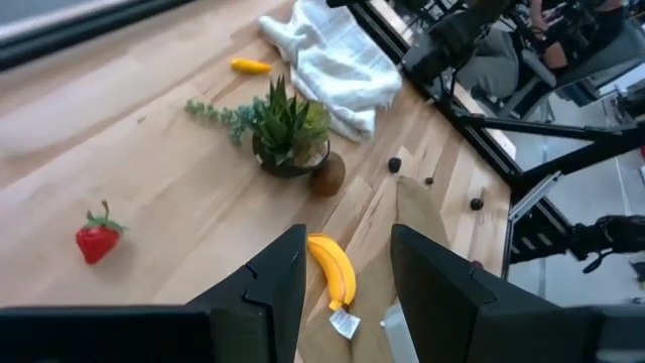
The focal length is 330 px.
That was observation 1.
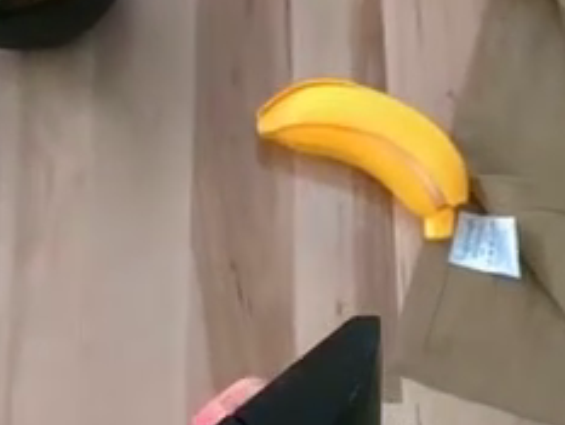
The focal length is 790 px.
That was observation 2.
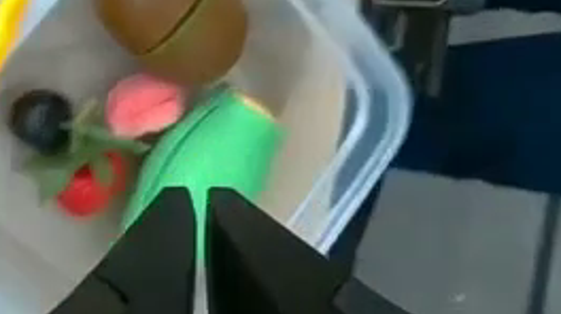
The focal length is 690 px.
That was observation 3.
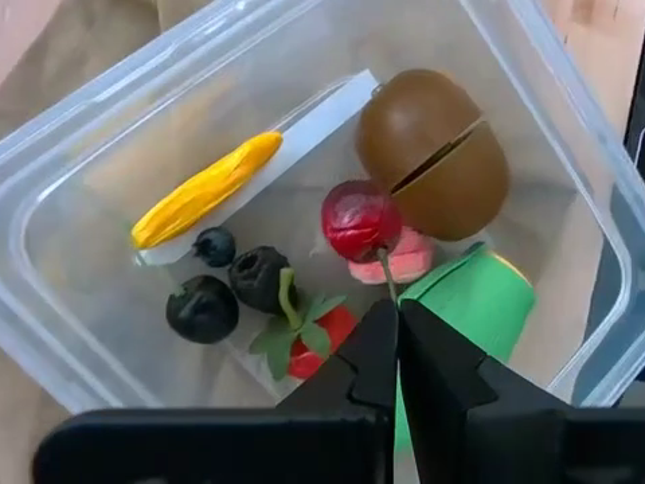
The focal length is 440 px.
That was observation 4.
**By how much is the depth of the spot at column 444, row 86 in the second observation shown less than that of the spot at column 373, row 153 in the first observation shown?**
8 in.

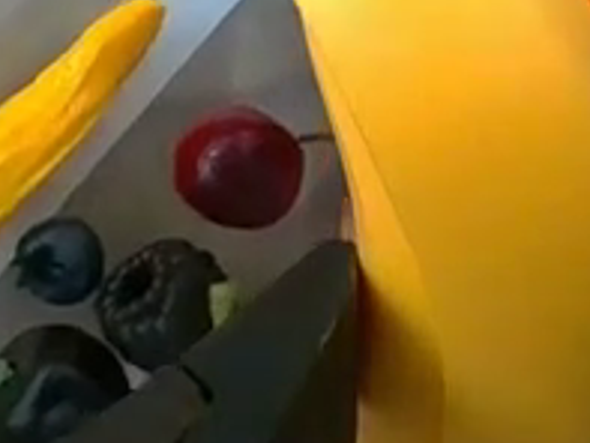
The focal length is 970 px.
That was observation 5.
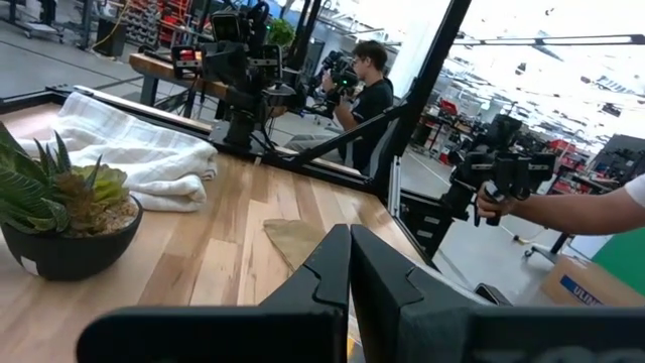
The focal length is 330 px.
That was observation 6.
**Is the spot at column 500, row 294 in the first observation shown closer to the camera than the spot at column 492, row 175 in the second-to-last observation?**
Yes.

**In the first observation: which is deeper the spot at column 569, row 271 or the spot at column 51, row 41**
The spot at column 569, row 271.

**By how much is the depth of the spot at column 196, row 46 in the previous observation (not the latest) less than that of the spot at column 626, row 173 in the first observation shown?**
166 in.

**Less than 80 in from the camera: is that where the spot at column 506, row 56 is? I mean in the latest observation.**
No.

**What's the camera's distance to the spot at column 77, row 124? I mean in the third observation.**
~10 in.

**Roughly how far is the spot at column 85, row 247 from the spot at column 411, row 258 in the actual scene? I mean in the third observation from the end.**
~5 in.

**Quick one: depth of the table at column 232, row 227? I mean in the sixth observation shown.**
~18 in.

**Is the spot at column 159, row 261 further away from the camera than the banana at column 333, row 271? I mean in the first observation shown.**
No.

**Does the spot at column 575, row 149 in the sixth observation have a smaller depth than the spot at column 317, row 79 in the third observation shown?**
No.

